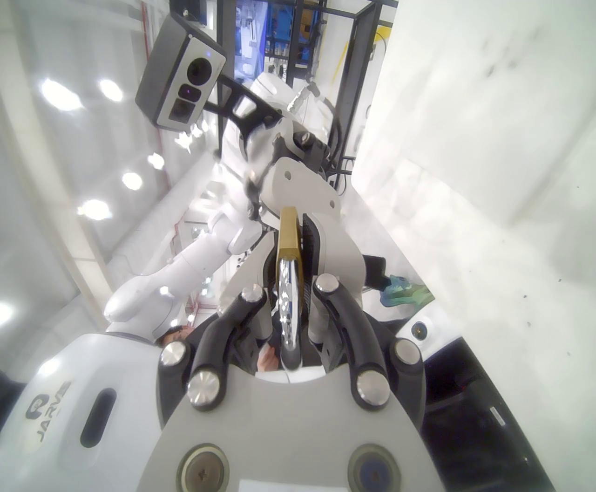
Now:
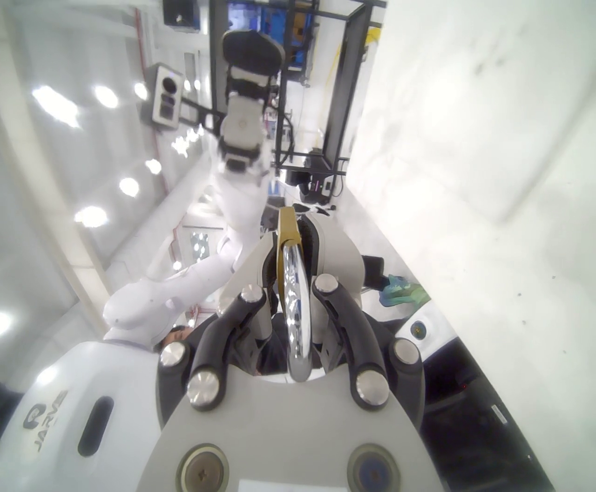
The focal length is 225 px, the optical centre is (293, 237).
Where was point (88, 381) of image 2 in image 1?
[92, 373]
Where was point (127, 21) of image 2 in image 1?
[133, 15]
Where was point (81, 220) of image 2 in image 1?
[84, 213]
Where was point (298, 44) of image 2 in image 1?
[305, 40]
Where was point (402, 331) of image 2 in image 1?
[403, 331]
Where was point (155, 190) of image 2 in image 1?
[158, 185]
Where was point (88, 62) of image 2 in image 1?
[93, 55]
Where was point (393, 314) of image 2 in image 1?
[394, 314]
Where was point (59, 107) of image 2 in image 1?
[64, 99]
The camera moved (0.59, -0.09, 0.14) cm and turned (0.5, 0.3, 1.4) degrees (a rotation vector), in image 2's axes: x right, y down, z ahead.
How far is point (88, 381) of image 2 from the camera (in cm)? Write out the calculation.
In image 1: (92, 373)
Lens distortion: too large to triangulate
Depth ≈ 28.4 cm
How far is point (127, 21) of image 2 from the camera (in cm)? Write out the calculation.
In image 1: (133, 15)
Lens distortion: too large to triangulate
Depth ≈ 376.2 cm
